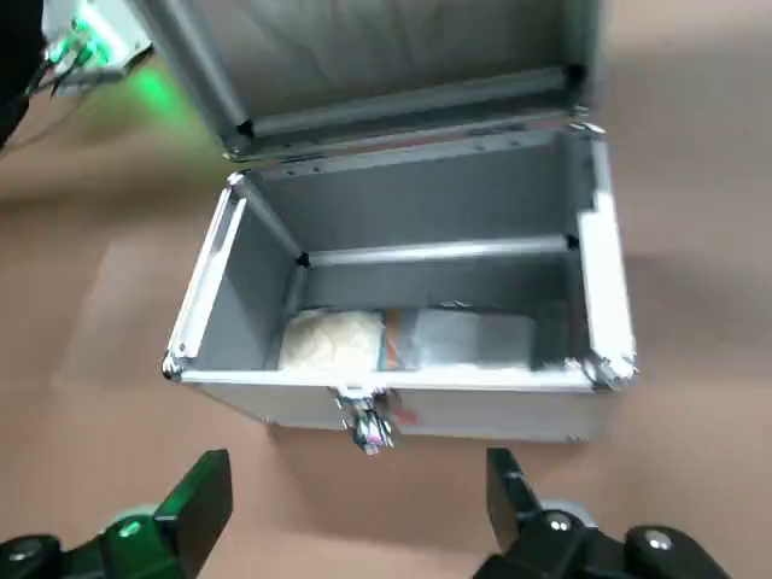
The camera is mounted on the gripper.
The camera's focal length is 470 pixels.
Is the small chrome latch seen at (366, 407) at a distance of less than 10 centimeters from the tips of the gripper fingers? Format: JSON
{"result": true}

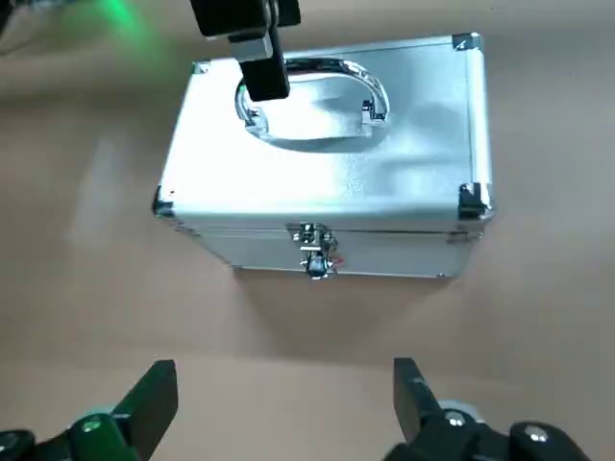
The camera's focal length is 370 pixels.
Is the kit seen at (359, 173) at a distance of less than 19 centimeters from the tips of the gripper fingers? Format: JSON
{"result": true}

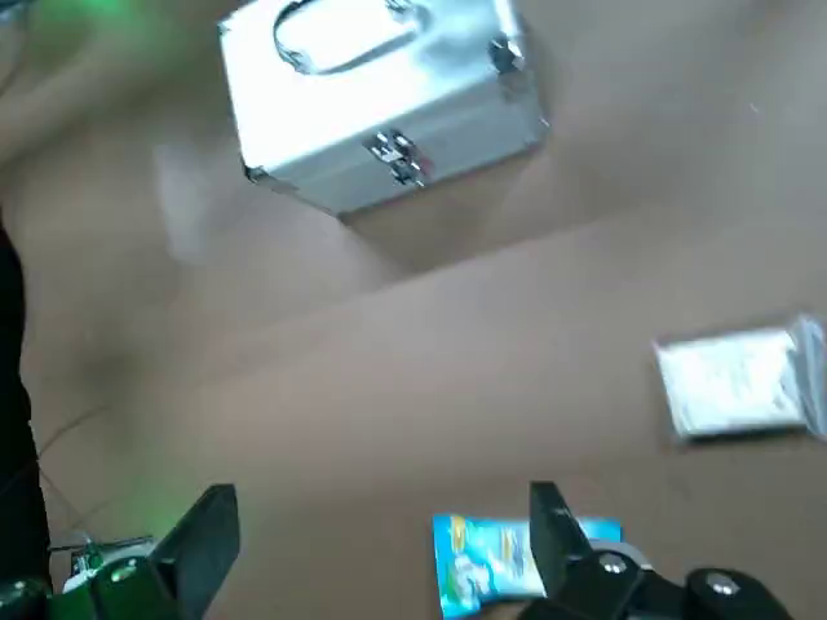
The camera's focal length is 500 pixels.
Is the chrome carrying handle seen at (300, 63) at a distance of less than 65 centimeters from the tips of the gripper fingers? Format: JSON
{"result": true}

